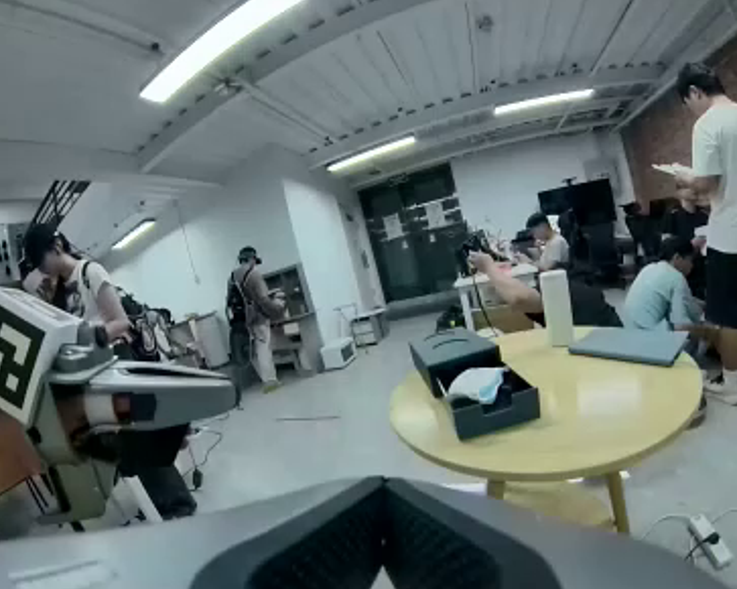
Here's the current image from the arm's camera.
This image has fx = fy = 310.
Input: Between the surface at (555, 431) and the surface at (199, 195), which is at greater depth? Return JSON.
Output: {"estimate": "surface at (199, 195)"}
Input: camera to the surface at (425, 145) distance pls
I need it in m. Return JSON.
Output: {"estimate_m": 4.46}
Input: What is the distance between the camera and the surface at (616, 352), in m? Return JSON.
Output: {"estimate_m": 0.48}
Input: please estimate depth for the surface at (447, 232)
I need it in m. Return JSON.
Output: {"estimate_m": 4.82}
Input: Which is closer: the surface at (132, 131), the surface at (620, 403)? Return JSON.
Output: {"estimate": "surface at (620, 403)"}
